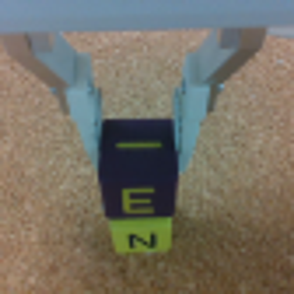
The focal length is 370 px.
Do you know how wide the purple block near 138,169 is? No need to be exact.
4 centimetres
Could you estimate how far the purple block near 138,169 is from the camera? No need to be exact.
17 centimetres
